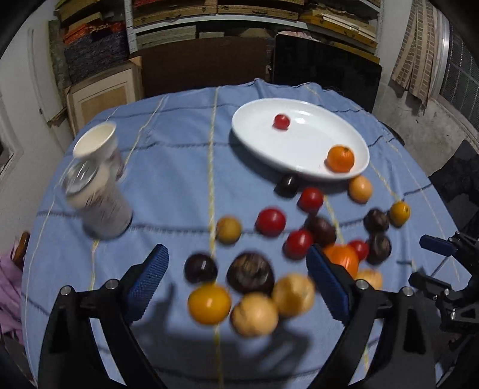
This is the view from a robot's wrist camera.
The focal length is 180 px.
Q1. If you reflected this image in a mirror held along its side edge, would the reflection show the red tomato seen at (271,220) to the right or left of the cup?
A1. left

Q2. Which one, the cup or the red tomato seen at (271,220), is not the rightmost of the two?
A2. the cup

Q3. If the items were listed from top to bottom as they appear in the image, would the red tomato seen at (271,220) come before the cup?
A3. no

